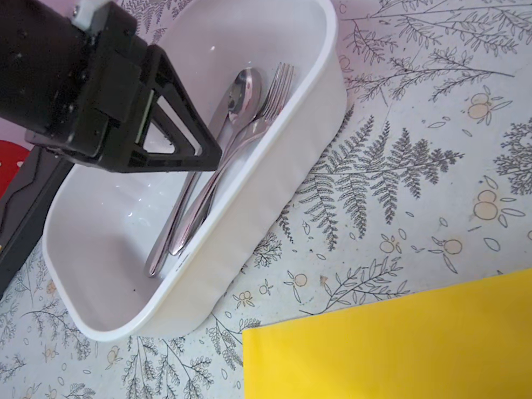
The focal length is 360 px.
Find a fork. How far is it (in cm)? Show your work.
Location: (281, 79)
Opposite edges: (174, 255), (293, 66)
Span in the image = √((293 − 174)² + (255 − 66)²) = 223 px
Actual span ≈ 17.5 cm
Depth = focal length × actual span / span in the image = 360 × 17.5 / 223 = 28.3 cm
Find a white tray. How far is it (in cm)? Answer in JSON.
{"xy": [256, 23], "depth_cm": 28.3}
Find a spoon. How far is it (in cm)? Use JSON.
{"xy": [245, 104], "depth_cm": 30.6}
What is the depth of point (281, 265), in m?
0.246
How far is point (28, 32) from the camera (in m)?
0.162
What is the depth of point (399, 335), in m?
0.193
